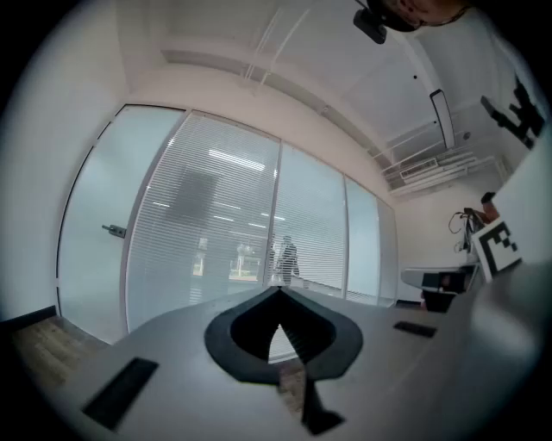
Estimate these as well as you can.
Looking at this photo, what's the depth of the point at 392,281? 2.18m.
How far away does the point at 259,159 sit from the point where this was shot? 1.32m.
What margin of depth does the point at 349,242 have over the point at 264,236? 0.49m.
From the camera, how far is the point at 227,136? 1.21m.
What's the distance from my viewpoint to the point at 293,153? 1.54m.
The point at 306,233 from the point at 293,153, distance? 1.02m.
